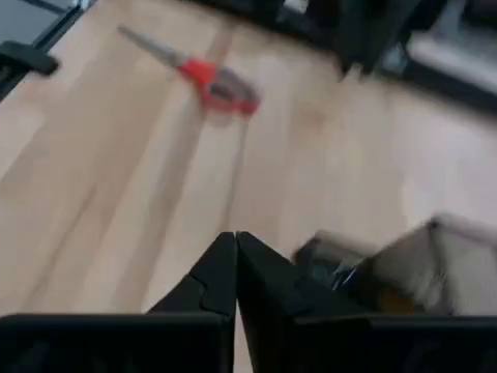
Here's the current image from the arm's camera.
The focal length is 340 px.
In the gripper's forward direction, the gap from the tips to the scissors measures 283 mm.
